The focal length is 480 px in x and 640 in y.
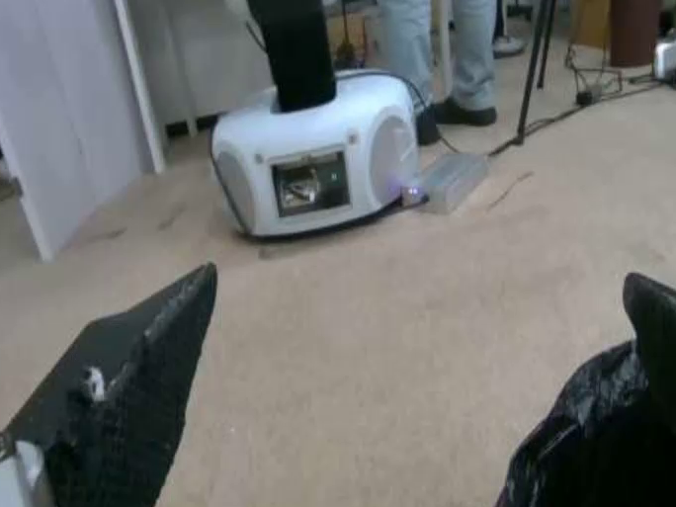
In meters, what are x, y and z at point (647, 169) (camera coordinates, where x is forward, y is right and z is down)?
(1.098, 0.727, -0.148)

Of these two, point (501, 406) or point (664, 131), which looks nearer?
point (501, 406)

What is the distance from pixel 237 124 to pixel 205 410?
556 mm

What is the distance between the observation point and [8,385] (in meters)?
0.898

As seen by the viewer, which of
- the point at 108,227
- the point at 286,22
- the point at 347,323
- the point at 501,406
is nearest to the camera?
the point at 501,406

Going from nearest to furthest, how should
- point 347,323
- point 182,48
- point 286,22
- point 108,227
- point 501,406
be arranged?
point 501,406 → point 347,323 → point 286,22 → point 108,227 → point 182,48

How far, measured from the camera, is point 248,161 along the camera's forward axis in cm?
107.1

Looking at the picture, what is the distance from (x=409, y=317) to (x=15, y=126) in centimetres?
108.0

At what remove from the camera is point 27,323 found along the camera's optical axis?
1074 mm

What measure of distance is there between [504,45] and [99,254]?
74.65 inches

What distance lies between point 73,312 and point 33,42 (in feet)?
2.064

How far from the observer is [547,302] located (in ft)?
2.546

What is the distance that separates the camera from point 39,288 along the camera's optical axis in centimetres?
121.4

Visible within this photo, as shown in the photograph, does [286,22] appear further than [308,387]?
Yes

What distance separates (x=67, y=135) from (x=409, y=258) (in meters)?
1.081

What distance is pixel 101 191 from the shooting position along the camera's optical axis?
63.21 inches

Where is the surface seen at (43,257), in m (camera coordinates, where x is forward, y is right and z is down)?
(1.346, -0.797, 0.010)

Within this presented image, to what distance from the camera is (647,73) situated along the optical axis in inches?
67.17

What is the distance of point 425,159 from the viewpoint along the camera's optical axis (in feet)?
4.622

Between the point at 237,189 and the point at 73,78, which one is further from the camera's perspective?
the point at 73,78

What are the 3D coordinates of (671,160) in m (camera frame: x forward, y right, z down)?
(1.112, 0.795, -0.167)

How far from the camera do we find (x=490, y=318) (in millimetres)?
776

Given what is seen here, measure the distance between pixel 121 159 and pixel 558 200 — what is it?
1.415 meters
